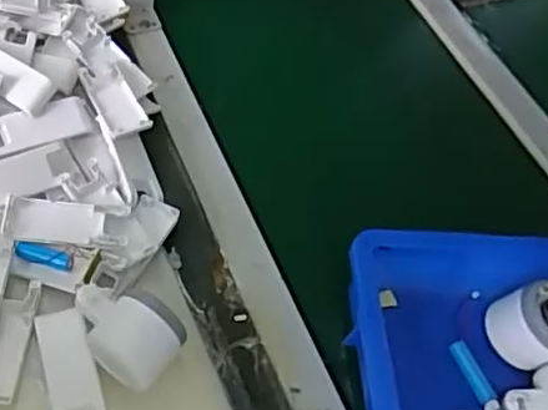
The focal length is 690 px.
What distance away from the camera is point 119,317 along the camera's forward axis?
1.632ft

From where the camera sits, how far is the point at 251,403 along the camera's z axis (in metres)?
0.550

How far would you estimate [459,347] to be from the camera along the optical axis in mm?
595

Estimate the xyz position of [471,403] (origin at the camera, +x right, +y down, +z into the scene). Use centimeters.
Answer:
(14.2, 14.9, 57.8)

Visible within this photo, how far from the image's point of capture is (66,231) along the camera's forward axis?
56.0 centimetres

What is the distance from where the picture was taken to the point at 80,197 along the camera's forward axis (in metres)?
0.582

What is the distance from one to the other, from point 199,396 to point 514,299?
270 mm

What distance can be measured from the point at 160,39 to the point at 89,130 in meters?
0.164

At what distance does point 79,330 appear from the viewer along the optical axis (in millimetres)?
504

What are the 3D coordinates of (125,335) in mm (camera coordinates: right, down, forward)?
(-111, 95, 500)

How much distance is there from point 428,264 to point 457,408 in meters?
0.109

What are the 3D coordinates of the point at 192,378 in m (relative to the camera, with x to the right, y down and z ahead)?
(-0.066, 0.132, 0.537)

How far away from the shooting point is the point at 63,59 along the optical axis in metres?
0.654

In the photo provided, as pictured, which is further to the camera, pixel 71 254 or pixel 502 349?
pixel 502 349

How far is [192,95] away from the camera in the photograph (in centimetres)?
71.1

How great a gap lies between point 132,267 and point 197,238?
6.9cm

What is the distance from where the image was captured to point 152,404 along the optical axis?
51.4cm

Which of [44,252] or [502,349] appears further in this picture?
[502,349]

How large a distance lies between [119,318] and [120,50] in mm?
301

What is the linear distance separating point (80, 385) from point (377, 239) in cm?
25.0

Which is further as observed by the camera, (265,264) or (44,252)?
(265,264)
